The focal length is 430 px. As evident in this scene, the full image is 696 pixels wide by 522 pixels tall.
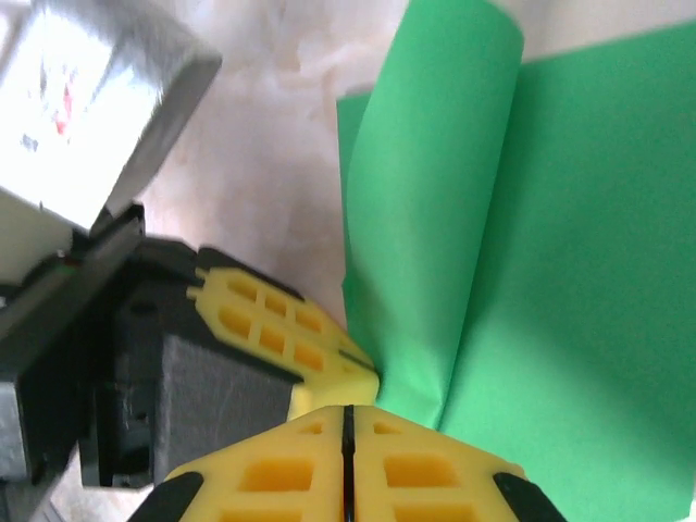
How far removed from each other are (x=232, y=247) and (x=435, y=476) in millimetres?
144

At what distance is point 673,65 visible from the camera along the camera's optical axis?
0.084 meters

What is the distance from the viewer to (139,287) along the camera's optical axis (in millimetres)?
115

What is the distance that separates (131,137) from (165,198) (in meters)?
0.160

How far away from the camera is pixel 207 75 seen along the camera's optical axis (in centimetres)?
9.2

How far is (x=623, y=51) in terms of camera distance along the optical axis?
0.089m

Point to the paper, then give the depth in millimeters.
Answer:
(544, 273), 104 millimeters

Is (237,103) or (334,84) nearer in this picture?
(334,84)

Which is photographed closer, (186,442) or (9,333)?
(9,333)

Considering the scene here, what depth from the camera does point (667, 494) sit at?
92 mm

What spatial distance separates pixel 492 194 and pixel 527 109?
22mm

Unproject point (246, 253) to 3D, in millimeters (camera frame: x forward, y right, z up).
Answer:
(185, -44, 5)

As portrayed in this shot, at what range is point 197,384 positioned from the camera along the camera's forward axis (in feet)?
0.342

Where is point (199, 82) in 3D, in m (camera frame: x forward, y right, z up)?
(0.090, -0.031, 0.039)

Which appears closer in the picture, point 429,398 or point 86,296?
point 86,296

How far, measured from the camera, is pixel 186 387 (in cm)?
10.4

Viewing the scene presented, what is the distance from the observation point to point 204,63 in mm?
85

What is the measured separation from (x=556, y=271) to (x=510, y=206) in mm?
19
